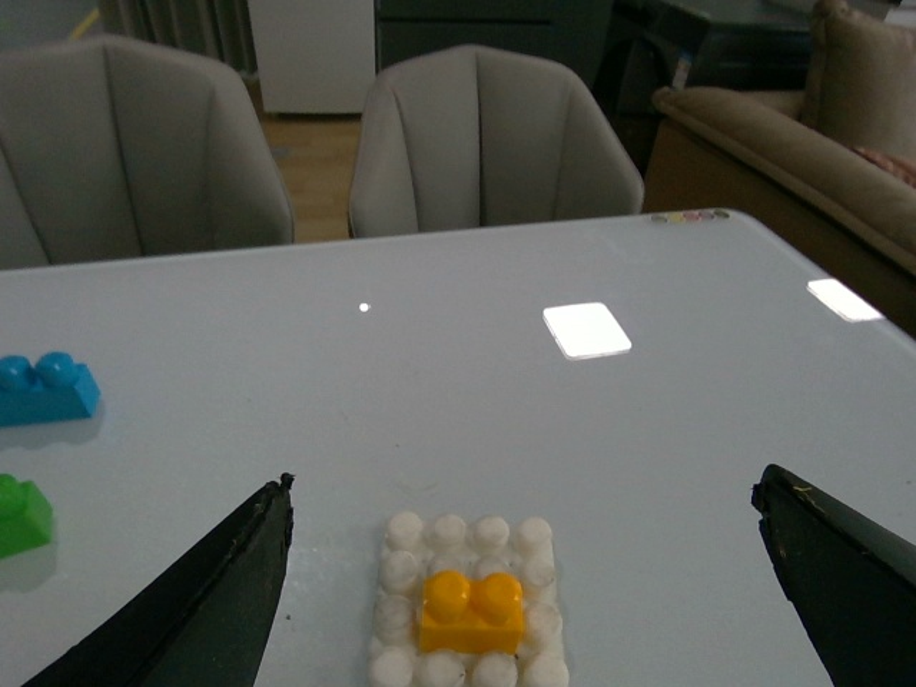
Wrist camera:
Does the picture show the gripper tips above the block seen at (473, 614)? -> yes
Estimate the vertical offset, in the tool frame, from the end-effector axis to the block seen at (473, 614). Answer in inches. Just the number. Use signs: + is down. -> 9.6
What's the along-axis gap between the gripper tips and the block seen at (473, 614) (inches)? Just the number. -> 5.6
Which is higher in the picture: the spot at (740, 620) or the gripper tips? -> the gripper tips
